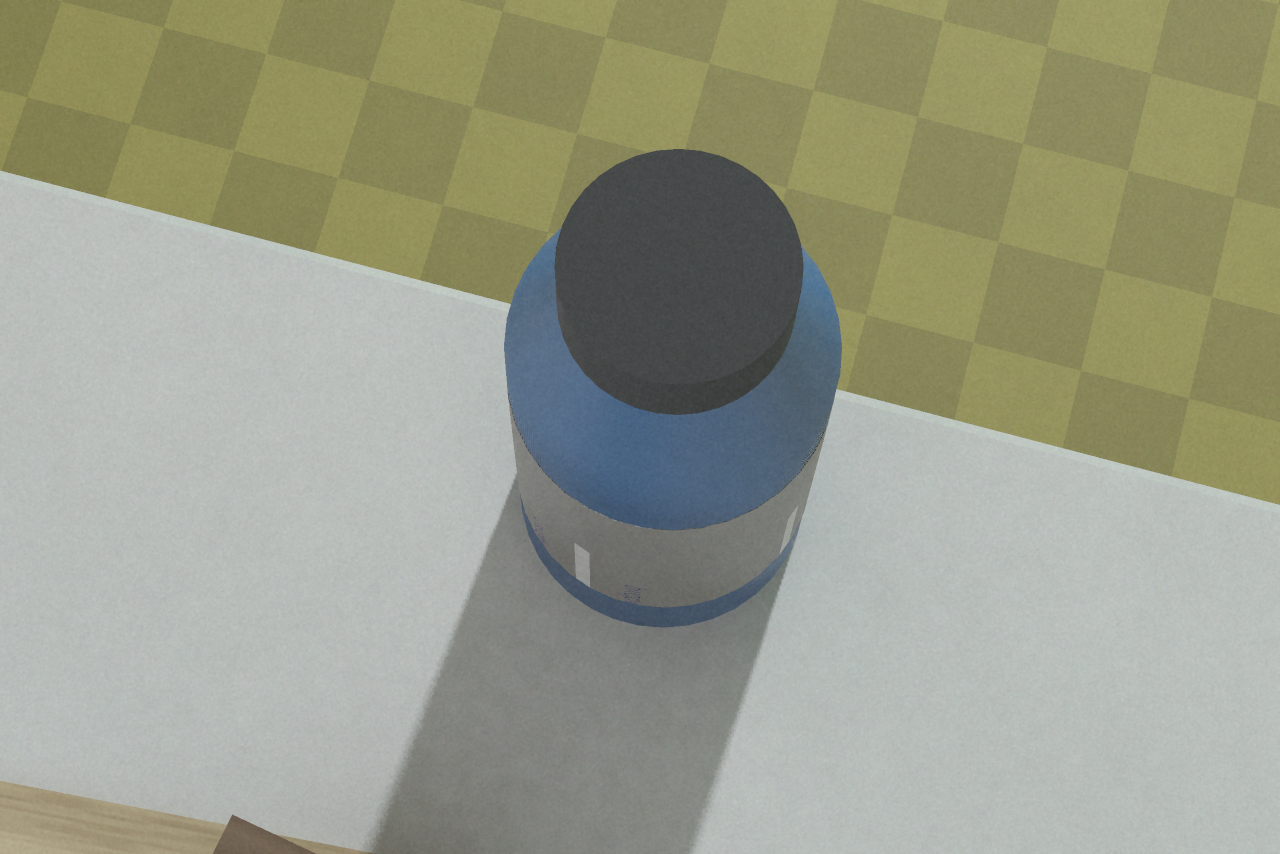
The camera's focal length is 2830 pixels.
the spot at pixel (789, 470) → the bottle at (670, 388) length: 3.7 cm
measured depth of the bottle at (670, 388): 33.9 cm
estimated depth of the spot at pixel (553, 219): 121.9 cm
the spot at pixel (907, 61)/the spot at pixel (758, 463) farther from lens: the spot at pixel (907, 61)
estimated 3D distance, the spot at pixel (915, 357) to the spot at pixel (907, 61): 13.6 cm
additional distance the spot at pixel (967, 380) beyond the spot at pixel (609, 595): 77.9 cm
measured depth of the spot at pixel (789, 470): 37.1 cm
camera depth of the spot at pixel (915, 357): 120.3 cm
